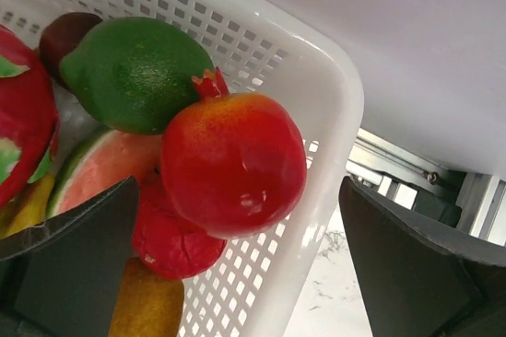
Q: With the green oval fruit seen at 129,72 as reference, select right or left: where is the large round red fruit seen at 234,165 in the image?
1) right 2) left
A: 1) right
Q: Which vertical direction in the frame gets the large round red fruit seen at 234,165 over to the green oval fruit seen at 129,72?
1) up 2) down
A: 1) up
